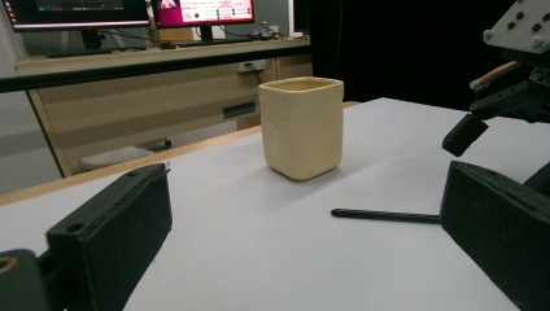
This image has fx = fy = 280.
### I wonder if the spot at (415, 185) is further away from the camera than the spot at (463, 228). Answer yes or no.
yes

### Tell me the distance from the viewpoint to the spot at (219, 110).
approx. 159.7 cm

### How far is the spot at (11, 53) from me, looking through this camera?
approx. 106.5 cm

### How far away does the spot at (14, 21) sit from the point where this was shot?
approx. 128.4 cm

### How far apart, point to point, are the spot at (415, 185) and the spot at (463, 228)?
approx. 25.2 cm

